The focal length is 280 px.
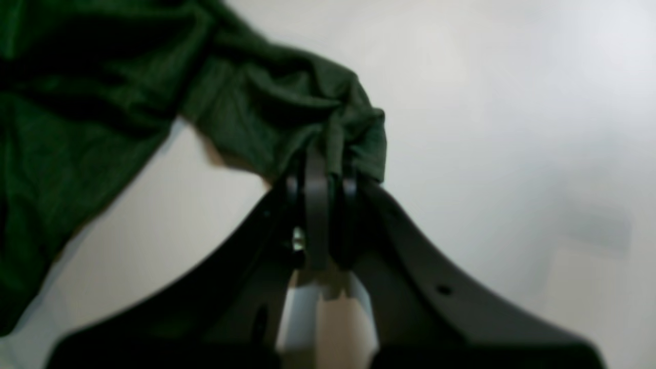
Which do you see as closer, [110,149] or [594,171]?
[594,171]

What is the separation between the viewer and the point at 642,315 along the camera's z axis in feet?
0.304

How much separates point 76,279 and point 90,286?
11 millimetres

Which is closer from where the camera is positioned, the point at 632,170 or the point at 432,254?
the point at 432,254

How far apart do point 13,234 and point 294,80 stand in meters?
0.171

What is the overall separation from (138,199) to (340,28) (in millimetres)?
134

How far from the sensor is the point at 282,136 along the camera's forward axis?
0.410ft

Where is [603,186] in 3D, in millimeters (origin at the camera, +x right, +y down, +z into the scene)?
(98, 1, 98)

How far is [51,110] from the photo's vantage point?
15.2 cm

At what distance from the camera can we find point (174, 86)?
5.38 inches

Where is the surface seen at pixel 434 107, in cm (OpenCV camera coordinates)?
(4.4, -3.2, 11.7)

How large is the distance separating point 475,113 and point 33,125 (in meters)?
0.225

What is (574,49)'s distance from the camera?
0.339 ft

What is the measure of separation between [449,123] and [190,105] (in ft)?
0.396

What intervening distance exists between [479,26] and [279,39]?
8.9 centimetres

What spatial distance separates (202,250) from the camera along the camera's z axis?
0.478 feet

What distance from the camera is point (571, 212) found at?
0.330 feet

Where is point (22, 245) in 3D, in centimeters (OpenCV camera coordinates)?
(-16.5, 3.3, 14.8)

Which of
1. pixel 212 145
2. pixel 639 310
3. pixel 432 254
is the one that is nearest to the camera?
pixel 432 254

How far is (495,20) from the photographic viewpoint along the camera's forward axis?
0.113m

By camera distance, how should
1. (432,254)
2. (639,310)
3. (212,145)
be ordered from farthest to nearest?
1. (212,145)
2. (639,310)
3. (432,254)

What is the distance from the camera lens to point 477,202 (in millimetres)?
109
